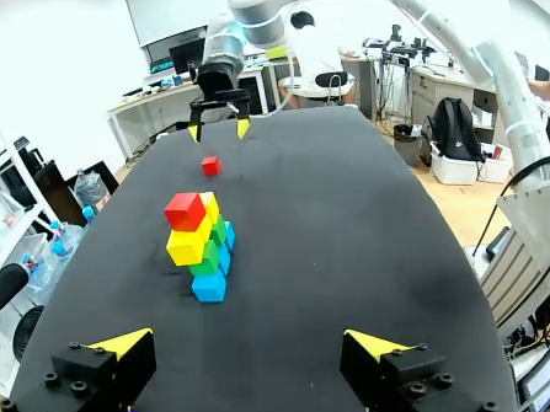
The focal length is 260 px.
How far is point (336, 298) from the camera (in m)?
0.28
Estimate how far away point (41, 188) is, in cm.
138.2
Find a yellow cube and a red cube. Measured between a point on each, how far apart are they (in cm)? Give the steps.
Yellow cube: pixel (183, 245), depth ≈ 26.2 cm
Red cube: pixel (183, 212), depth ≈ 25.5 cm
Difference in the image plane ≈ 3.4 cm
Depth difference = 26.2 - 25.5 = 0.7 cm
Total distance = √(difference in the image plane² + depth difference²) = √(3.4² + 0.7²) = 3.5 cm
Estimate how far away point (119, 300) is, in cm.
34.0
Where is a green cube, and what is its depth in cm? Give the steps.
Pixel: (208, 267)
Edge pixels: (200, 274), (217, 249)
Span in the image = √((217 - 200)² + (274 - 249)²) = 30 px
True span ≈ 3.6 cm
Distance = focal length × true span / span in the image = 260 × 3.6 / 30 = 31.2 cm
